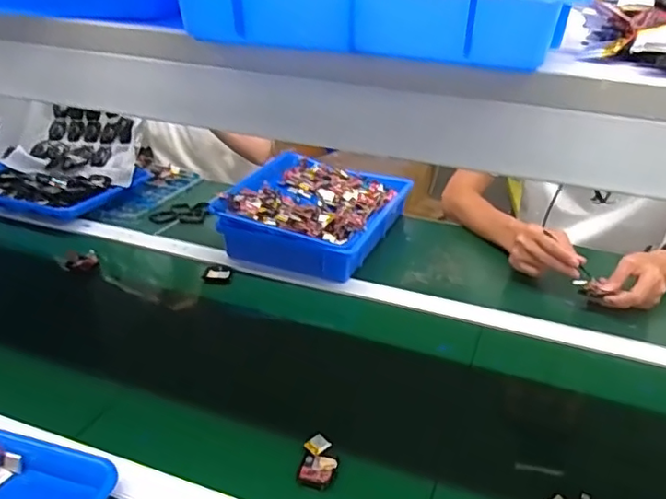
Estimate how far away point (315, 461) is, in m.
0.592
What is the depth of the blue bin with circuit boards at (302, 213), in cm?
104.3
